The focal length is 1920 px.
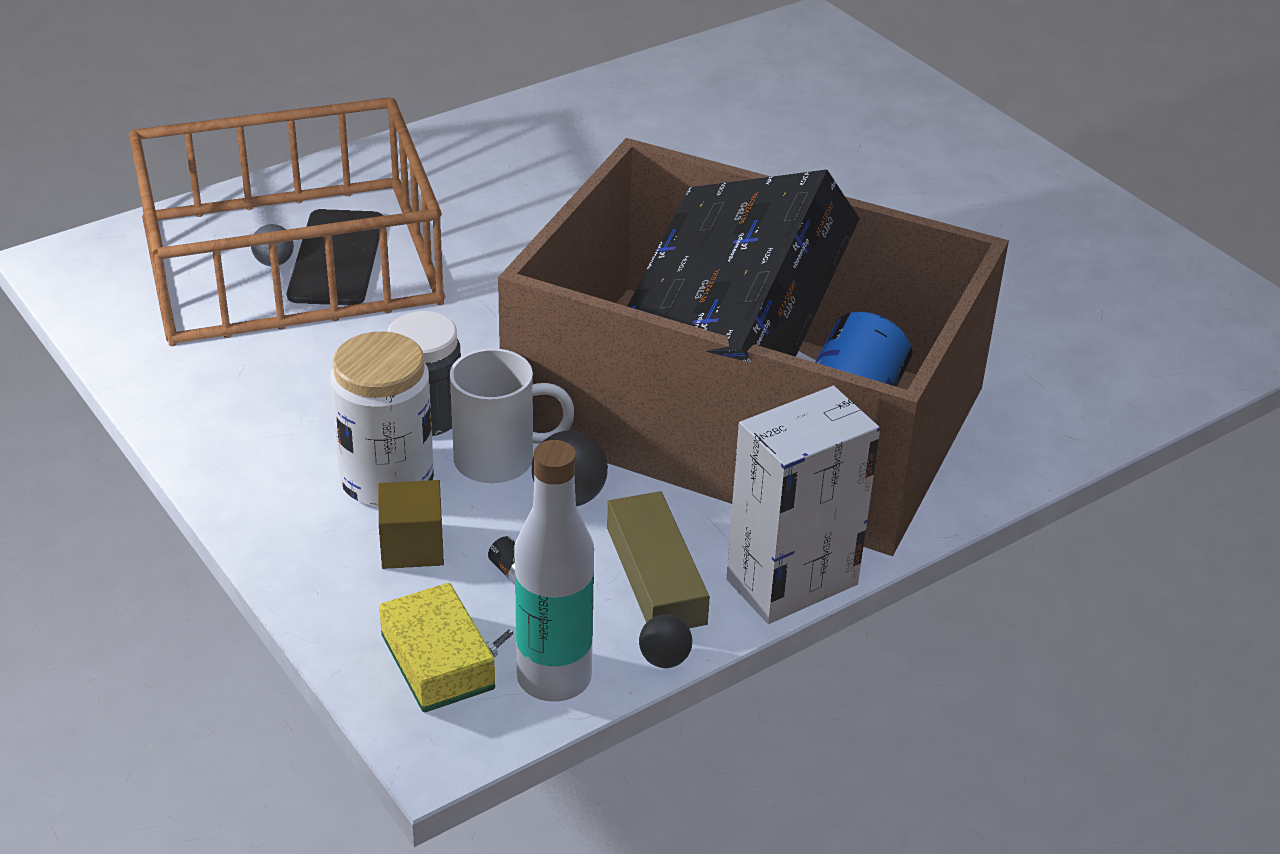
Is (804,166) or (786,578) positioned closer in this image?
(786,578)

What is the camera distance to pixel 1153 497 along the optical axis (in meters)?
2.795

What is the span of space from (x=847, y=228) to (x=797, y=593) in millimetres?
341

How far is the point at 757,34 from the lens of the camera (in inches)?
92.95

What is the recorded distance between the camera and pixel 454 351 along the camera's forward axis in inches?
67.48

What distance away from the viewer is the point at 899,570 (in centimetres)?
163.5

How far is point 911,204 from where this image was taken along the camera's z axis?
2.076 metres

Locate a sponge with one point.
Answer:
[437,647]

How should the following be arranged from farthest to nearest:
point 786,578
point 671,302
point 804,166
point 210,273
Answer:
point 804,166 → point 210,273 → point 671,302 → point 786,578

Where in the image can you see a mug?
(501, 421)

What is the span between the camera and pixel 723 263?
5.482 feet

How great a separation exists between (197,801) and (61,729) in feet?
0.715

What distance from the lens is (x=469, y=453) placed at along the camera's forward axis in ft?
5.546

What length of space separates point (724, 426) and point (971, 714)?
0.962 meters

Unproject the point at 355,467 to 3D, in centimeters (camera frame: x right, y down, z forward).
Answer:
(-24.4, 3.5, 164.8)

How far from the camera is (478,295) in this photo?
192.4 centimetres

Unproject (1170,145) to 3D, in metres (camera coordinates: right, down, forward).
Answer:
(0.984, -0.522, 3.559)

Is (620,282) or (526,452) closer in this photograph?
(526,452)

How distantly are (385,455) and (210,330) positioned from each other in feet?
1.028
